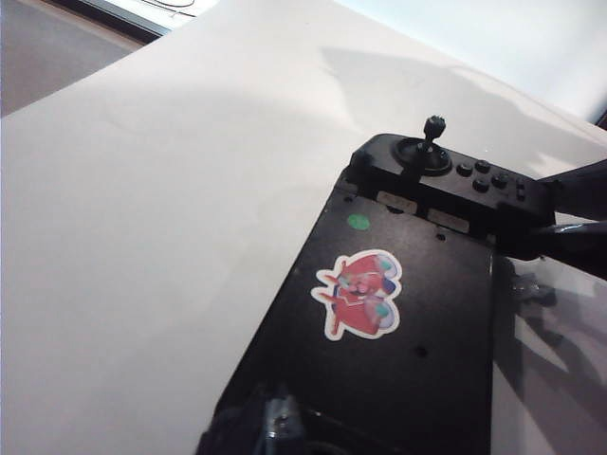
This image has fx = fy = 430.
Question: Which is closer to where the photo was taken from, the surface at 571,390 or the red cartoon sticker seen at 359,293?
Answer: red cartoon sticker seen at 359,293

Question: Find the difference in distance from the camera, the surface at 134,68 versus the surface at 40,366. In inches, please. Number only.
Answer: 5.4

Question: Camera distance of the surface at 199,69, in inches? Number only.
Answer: 11.9

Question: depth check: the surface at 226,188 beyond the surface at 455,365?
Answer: Yes

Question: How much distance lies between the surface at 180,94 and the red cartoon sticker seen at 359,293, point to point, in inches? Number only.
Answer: 7.3

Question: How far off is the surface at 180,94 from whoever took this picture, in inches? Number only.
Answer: 10.8

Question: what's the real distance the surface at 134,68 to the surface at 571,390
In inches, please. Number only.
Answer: 12.1

